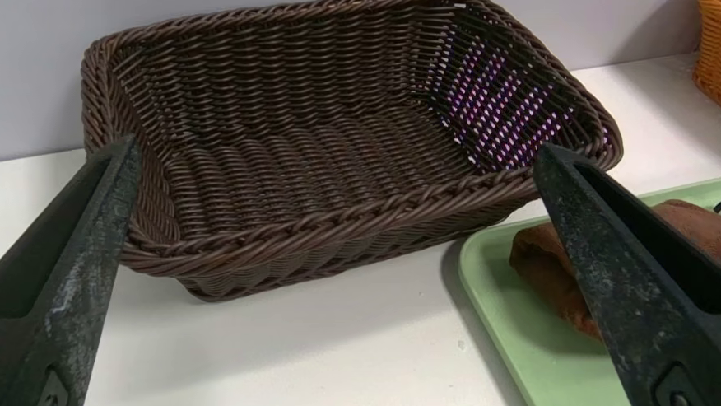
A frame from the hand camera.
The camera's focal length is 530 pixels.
Out of point x=297, y=367 and the dark brown basket seen at x=346, y=119, which is closer in?
A) the dark brown basket seen at x=346, y=119 B) point x=297, y=367
Answer: B
Give the depth of point x=499, y=333 relative to the camera.
A) 117.3 centimetres B) 62.0 centimetres C) 32.8 centimetres
Answer: C
How far back from the lens is point x=340, y=233?
A) 42.2 centimetres B) 114.7 centimetres C) 69.6 centimetres D) 25.6 centimetres
Answer: D
What's the camera depth reading for point x=3, y=305?
A) 4.3 centimetres B) 7.2 centimetres
Answer: B
Distance of point x=695, y=389 from the lens?
A) 3.9 centimetres B) 12.0 centimetres C) 8.3 centimetres D) 5.7 centimetres
Answer: C
Give me the depth of point x=526, y=138.
A) 19.5 centimetres B) 37.9 centimetres
Answer: B
How far away from the viewer does point x=544, y=37 sit?
A) 23.1 centimetres B) 49.5 centimetres C) 106.0 centimetres
Answer: B
